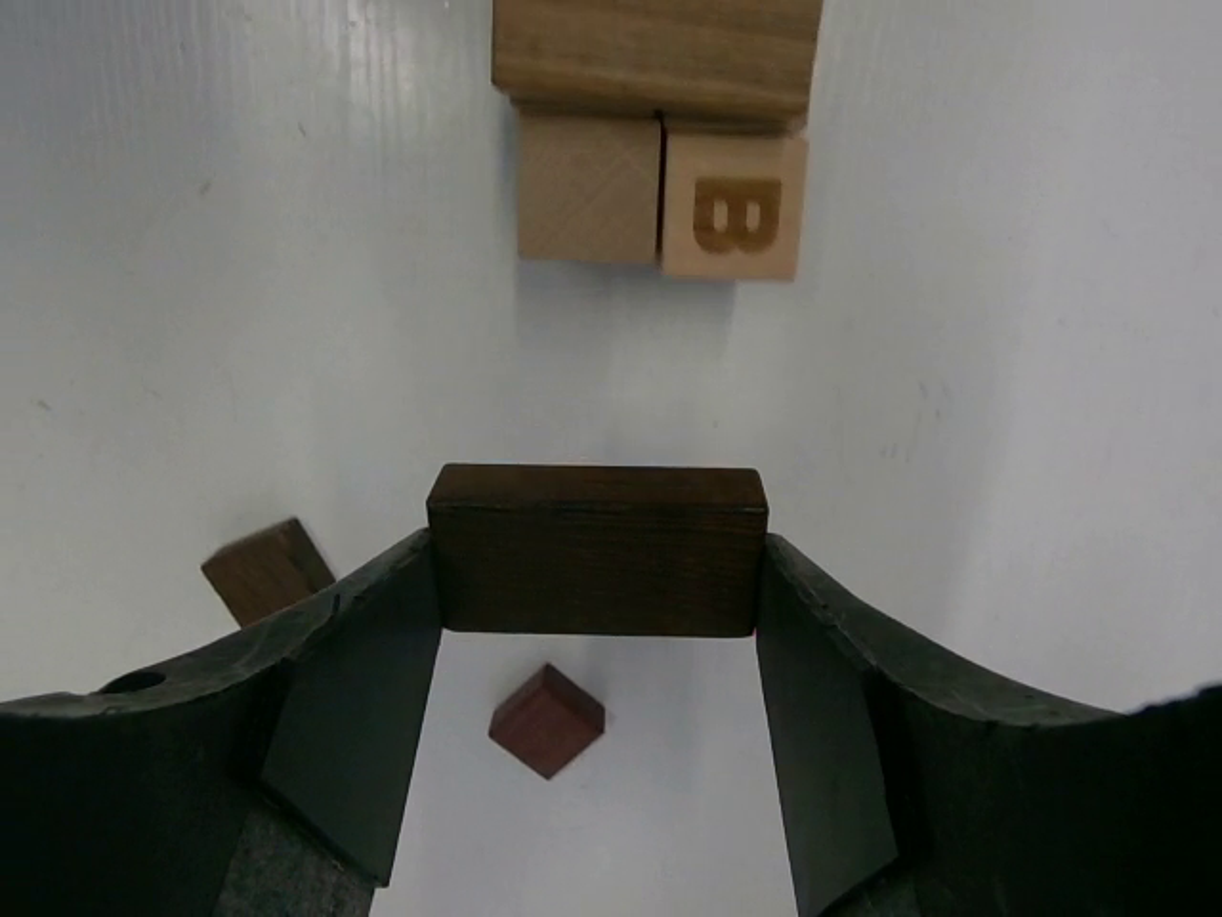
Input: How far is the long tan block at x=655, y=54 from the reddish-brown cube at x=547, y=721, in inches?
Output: 8.1 inches
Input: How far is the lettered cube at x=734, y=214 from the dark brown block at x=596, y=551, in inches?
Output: 3.2 inches
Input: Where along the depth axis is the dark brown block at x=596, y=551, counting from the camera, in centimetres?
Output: 13.2 centimetres
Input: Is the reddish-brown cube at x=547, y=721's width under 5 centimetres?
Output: yes
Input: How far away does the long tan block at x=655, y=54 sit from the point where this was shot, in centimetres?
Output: 13.9 centimetres
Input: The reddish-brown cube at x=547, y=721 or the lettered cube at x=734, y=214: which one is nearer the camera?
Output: the lettered cube
